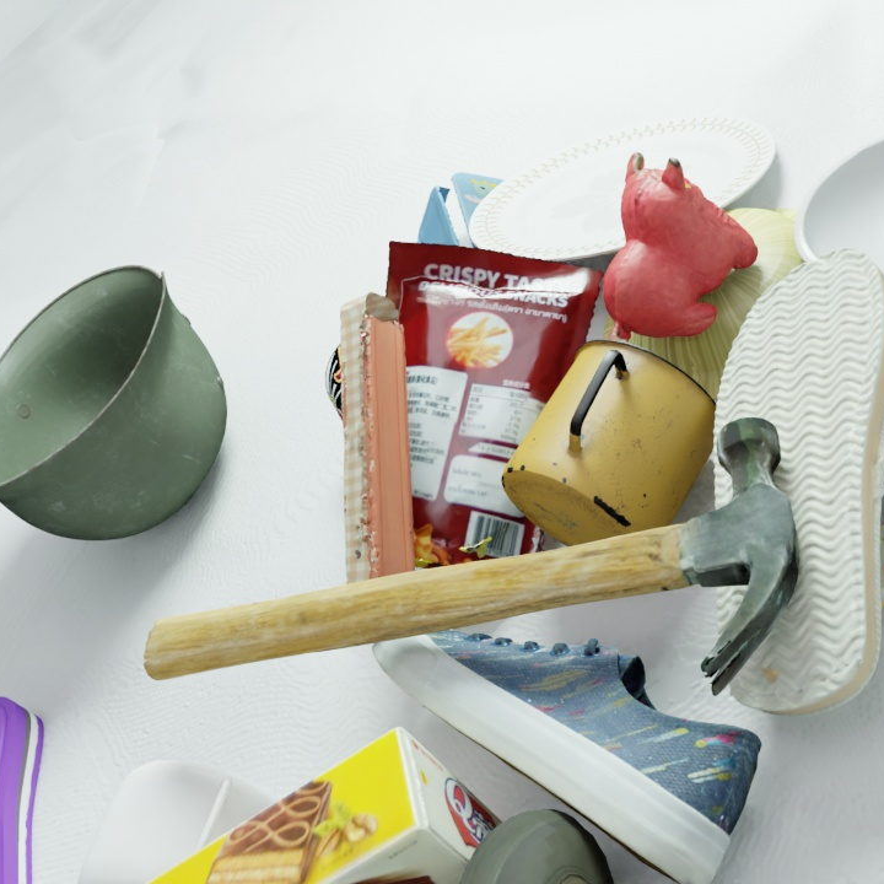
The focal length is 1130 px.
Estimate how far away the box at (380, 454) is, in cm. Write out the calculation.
Opposite edges: (373, 294), (380, 576)
Actual span ≈ 16.2 cm
Span in pixels = √((380 - 373)² + (576 - 294)²) = 282 px
Distance = focal length · actual span / span in pixels = 1130 · 16.2 / 282 = 64.9 cm
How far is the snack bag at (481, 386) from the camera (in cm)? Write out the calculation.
Opposite edges: (491, 251), (491, 557)
Actual span ≈ 18.9 cm
Span in pixels = 557 - 251 = 306 px
Distance = focal length · actual span / span in pixels = 1130 · 18.9 / 306 = 69.8 cm
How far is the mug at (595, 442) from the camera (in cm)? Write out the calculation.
Opposite edges: (672, 364), (558, 542)
Actual span ≈ 11.9 cm
Span in pixels = √((672 - 558)² + (542 - 364)²) = 211 px
Distance = focal length · actual span / span in pixels = 1130 · 11.9 / 211 = 63.7 cm
